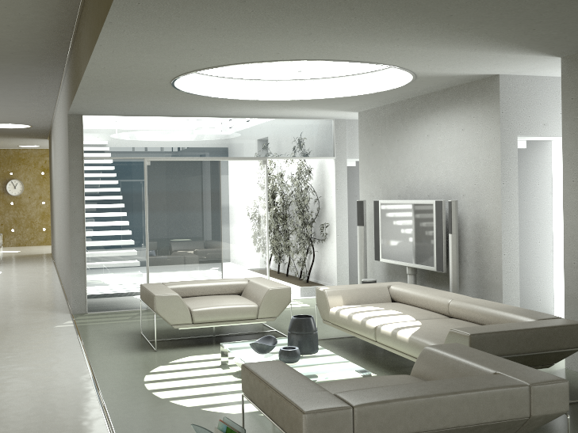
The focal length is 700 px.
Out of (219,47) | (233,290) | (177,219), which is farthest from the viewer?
(177,219)

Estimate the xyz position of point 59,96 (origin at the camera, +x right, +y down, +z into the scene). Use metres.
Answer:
(-3.86, -2.02, 11.68)

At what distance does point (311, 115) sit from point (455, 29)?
520cm

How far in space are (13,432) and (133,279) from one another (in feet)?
16.6

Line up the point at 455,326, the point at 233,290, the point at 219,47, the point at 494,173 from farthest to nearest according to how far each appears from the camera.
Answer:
the point at 233,290 → the point at 494,173 → the point at 455,326 → the point at 219,47

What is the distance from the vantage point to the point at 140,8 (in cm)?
419

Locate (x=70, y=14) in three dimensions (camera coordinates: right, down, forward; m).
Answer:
(-2.06, -1.91, 6.53)

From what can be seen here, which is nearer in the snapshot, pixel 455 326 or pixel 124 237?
pixel 455 326

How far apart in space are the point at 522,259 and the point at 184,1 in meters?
4.72

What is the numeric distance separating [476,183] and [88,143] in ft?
16.9

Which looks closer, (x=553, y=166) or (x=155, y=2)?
(x=155, y=2)

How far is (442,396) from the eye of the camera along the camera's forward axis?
3.43 metres

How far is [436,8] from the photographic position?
4.39 meters

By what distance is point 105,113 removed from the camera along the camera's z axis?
935 cm

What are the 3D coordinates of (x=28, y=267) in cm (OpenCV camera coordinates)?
(-598, 118, 1592)

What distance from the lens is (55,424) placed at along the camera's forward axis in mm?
4816

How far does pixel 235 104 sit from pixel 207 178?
61.3 inches

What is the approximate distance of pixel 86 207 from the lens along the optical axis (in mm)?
9442

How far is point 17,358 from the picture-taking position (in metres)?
6.81

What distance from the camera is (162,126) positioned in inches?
385

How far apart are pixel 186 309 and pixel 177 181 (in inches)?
121

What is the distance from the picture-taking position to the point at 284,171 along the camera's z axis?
39.4 ft
